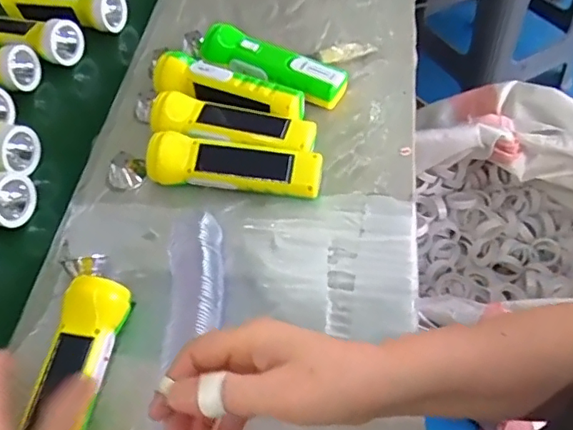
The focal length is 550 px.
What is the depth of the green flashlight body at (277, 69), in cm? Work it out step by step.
Opposite edges: (203, 37), (344, 94)
Actual span ≈ 16.4 cm
Span in pixels = sqrt((344 - 203)^2 + (94 - 37)^2) = 152 px
Distance = focal length * actual span / span in pixels = 550 * 16.4 / 152 = 59.3 cm
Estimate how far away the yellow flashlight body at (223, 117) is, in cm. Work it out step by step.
Opposite edges: (150, 110), (317, 131)
Actual span ≈ 16.8 cm
Span in pixels = sqrt((317 - 150)^2 + (131 - 110)^2) = 168 px
Distance = focal length * actual span / span in pixels = 550 * 16.8 / 168 = 55.0 cm
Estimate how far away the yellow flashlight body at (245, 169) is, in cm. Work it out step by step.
Opposite edges: (145, 156), (321, 173)
Actual span ≈ 16.6 cm
Span in pixels = sqrt((321 - 145)^2 + (173 - 156)^2) = 177 px
Distance = focal length * actual span / span in pixels = 550 * 16.6 / 177 = 51.6 cm
